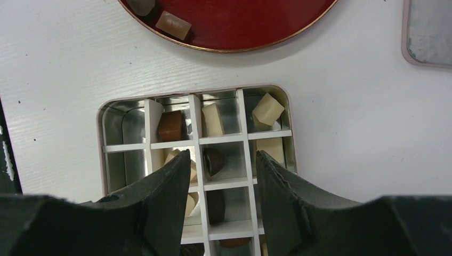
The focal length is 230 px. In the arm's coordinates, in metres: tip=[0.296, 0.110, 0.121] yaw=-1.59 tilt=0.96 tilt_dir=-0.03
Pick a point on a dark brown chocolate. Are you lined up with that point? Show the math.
Dark brown chocolate: pixel (170, 124)
Going straight down, the gripper lands at: (222, 151)
Error right in the image ≈ -0.054 m
Error up in the image ≈ 0.029 m
Image right, in the arm's axes = (cos(yaw), sin(yaw)) = (cos(-1.59), sin(-1.59)) = (-0.019, -1.000)
Image up, in the arm's axes = (-sin(yaw), cos(yaw)) = (1.000, -0.019)
Move = error right × image right + error up × image up = -0.054 × (-0.019, -1.000) + 0.029 × (1.000, -0.019) = (0.030, 0.053) m
Target = tip + move = (0.296, 0.110) + (0.030, 0.053) = (0.326, 0.163) m
Length of the move = √(0.030² + 0.053²) = 0.061 m
Lined up (within 0.02 m)? 0.061 ≥ 0.02, so no
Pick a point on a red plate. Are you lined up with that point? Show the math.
Red plate: pixel (236, 25)
Going straight down, the gripper lands at: (222, 151)
Error right in the image ≈ 0.016 m
Error up in the image ≈ 0.146 m
Image right, in the arm's axes = (cos(yaw), sin(yaw)) = (cos(-1.59), sin(-1.59)) = (-0.019, -1.000)
Image up, in the arm's axes = (-sin(yaw), cos(yaw)) = (1.000, -0.019)
Move = error right × image right + error up × image up = 0.016 × (-0.019, -1.000) + 0.146 × (1.000, -0.019) = (0.146, -0.019) m
Target = tip + move = (0.296, 0.110) + (0.146, -0.019) = (0.442, 0.091) m
Length of the move = √(0.146² + (-0.019)²) = 0.147 m
Lined up (within 0.02 m)? 0.147 ≥ 0.02, so no
